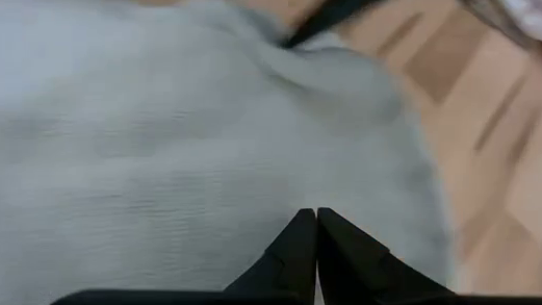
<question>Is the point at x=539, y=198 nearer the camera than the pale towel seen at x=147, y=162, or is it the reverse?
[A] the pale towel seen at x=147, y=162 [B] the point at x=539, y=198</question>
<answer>A</answer>
